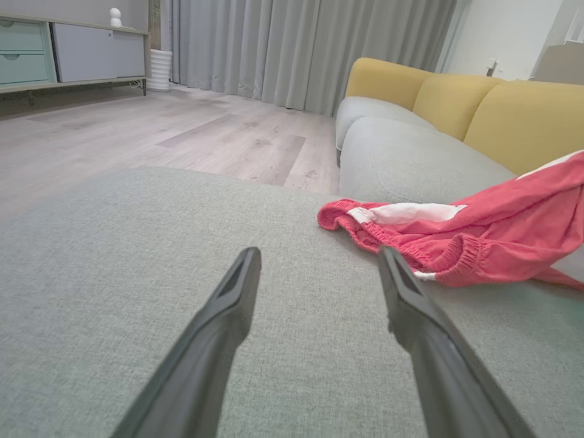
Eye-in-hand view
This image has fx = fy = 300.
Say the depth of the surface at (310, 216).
The camera is 35.3 centimetres from the surface at (310, 216).
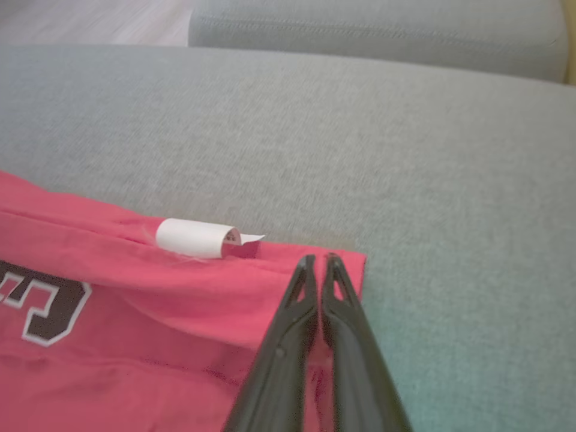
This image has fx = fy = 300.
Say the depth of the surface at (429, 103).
The camera is 23.3 centimetres from the surface at (429, 103).
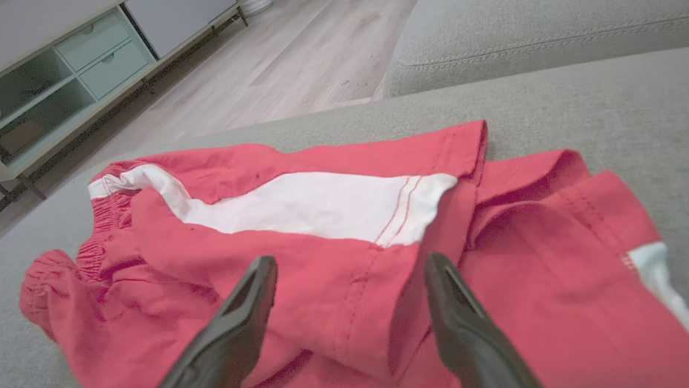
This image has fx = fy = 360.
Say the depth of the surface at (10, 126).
The camera is 165.9 centimetres from the surface at (10, 126).
